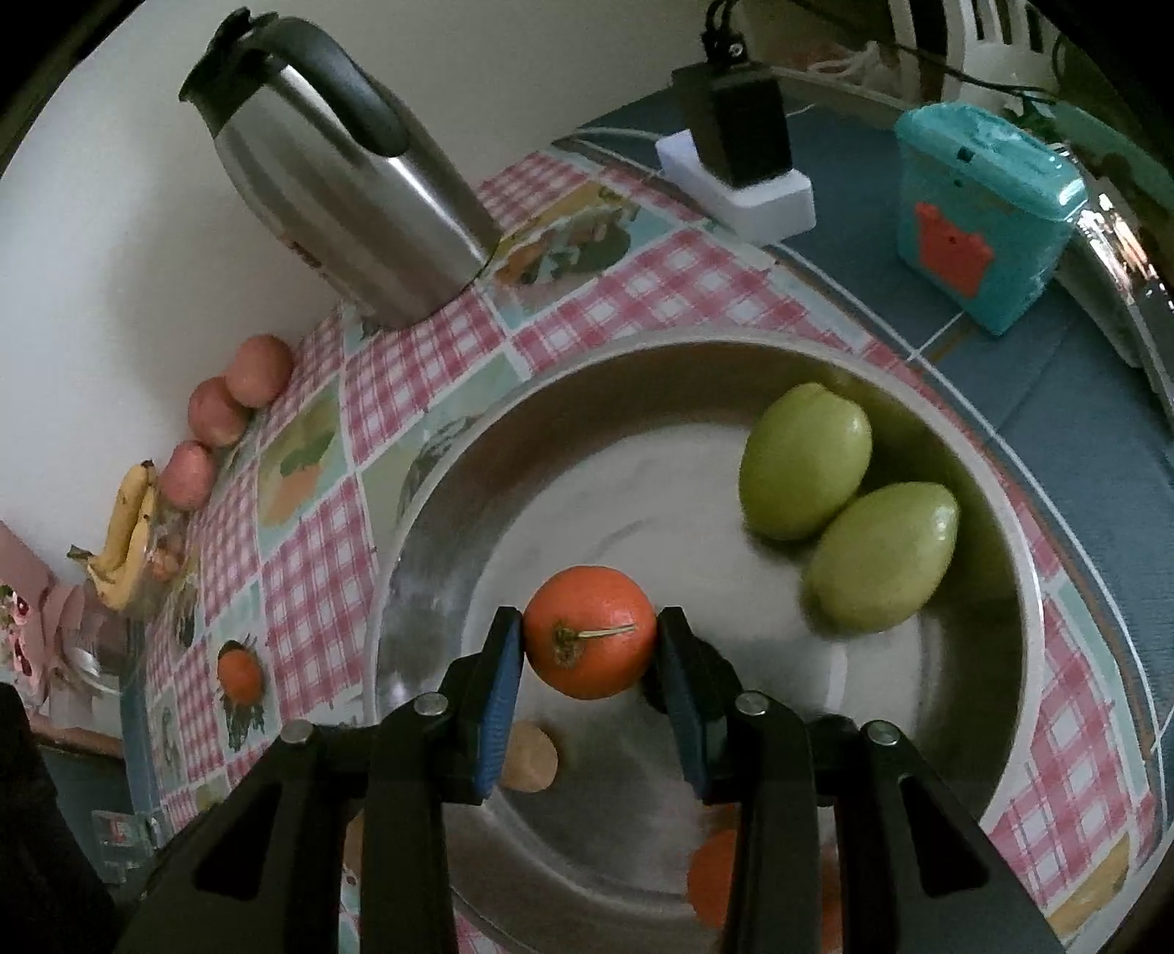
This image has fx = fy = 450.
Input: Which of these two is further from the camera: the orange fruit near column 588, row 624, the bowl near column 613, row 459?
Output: The bowl is more distant.
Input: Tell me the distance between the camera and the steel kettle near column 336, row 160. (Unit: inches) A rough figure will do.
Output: Approximately 7 in.
